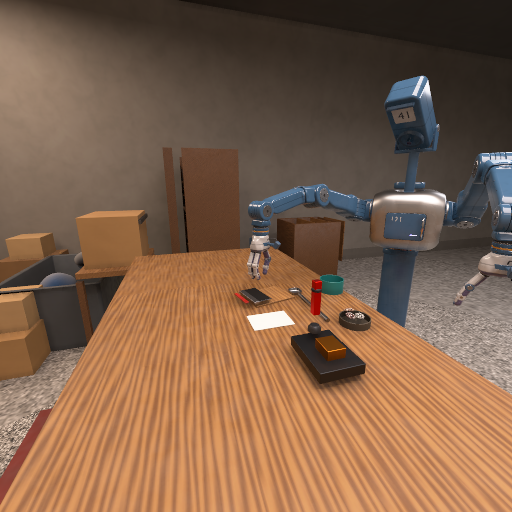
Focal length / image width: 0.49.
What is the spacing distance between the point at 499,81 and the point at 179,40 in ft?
17.081

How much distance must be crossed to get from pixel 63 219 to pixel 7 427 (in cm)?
243.2

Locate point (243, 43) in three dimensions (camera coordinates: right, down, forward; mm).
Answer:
(-153, -2605, 3248)

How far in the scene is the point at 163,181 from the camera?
3.375m

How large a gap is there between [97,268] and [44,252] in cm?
154.6

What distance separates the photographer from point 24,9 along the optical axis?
103.54 inches

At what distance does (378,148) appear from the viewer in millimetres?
4132

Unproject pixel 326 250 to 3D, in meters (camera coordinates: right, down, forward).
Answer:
(0.837, -0.065, 3.146)

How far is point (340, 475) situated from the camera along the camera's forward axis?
1.378 feet

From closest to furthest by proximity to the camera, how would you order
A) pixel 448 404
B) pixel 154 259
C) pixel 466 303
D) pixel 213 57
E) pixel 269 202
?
pixel 448 404 < pixel 269 202 < pixel 154 259 < pixel 466 303 < pixel 213 57

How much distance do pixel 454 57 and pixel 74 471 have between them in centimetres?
606.6

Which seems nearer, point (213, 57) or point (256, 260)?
point (256, 260)

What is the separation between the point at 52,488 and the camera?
404 millimetres

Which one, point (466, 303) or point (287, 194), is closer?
point (287, 194)

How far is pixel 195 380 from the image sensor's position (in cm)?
62.6

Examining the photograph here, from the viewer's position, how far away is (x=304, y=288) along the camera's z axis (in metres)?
1.175

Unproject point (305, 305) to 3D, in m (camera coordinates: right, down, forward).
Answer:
(0.189, 0.189, 1.010)

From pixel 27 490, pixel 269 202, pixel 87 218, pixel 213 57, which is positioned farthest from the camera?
pixel 213 57

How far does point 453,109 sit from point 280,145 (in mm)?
3097

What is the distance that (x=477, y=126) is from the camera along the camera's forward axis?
4.571m

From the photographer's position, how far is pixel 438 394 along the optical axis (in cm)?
58.0

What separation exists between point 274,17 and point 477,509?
439.8 cm

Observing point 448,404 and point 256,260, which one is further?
point 256,260
